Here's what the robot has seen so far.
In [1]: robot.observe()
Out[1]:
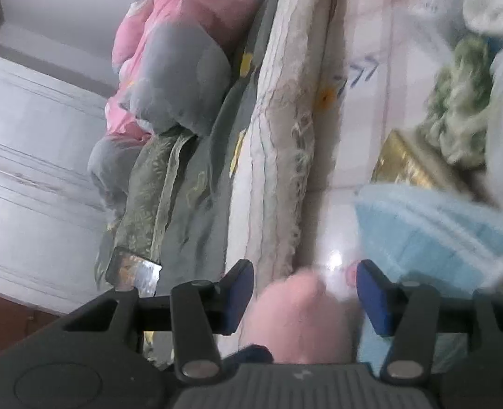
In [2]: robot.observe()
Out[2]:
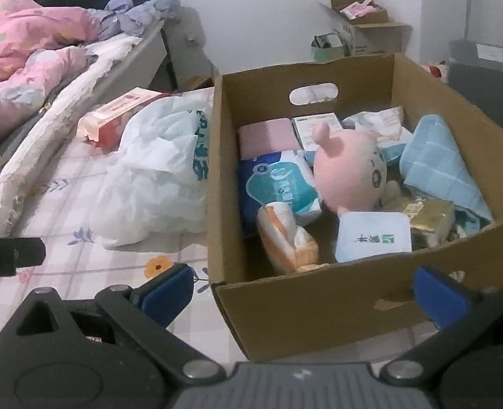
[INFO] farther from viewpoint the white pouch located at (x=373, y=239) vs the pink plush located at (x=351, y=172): the pink plush
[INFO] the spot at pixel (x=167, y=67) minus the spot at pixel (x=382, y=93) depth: 148.6 centimeters
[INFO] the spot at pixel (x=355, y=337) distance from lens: 27.2 centimeters
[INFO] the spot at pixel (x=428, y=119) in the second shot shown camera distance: 38.6 centimeters
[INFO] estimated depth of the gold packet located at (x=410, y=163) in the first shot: 20.6 centimeters
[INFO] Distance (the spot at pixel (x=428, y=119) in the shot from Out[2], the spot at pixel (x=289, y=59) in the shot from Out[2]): 183.2 centimeters
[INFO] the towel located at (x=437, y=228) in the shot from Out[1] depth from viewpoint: 15.6 centimeters
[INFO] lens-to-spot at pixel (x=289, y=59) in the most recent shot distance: 203.3 centimeters
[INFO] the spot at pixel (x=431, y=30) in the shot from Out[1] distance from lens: 20.0 centimeters
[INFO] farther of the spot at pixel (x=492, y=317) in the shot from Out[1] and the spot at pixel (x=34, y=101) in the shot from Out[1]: the spot at pixel (x=34, y=101) in the shot from Out[1]
